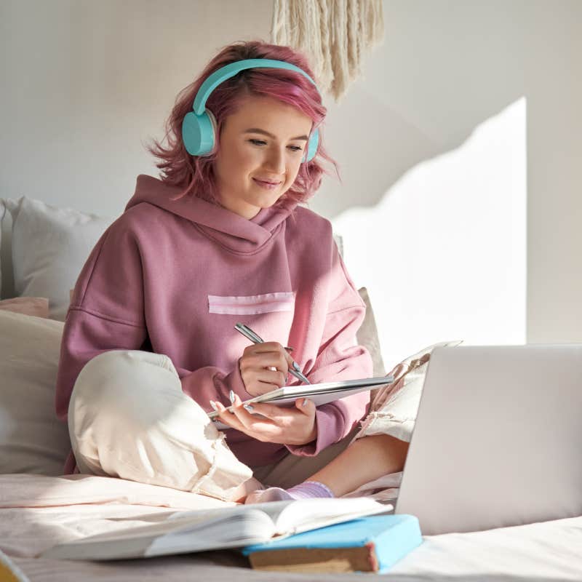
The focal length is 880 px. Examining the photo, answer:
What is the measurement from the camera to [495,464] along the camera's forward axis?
3.45 ft

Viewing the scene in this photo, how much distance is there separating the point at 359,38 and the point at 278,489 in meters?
1.63

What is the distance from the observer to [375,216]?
9.54ft

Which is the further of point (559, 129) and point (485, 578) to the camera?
point (559, 129)

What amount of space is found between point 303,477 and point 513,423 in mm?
651

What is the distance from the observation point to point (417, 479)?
1067 mm

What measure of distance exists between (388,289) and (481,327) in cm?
39

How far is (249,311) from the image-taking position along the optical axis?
5.60ft

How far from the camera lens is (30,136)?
2.43 m

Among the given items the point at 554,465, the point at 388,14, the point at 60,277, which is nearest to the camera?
the point at 554,465

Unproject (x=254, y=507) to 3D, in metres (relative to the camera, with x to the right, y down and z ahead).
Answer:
(-0.04, 0.22, 0.89)

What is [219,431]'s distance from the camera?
1441 millimetres

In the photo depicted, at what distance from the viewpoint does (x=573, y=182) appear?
3.16 m

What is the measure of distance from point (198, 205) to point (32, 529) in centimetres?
83

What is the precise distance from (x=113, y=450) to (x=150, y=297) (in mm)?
348

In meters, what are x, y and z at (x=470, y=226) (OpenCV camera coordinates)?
(0.62, -0.22, 3.05)

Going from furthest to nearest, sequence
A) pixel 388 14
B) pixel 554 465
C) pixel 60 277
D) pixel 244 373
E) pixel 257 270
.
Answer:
pixel 388 14
pixel 60 277
pixel 257 270
pixel 244 373
pixel 554 465

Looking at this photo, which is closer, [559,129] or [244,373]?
[244,373]

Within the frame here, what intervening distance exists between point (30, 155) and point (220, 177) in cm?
90

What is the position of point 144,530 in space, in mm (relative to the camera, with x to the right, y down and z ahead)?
(-151, 247, 912)

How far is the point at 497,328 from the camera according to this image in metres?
3.10

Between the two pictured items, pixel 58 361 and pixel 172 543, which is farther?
pixel 58 361

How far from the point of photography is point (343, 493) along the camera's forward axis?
4.77ft
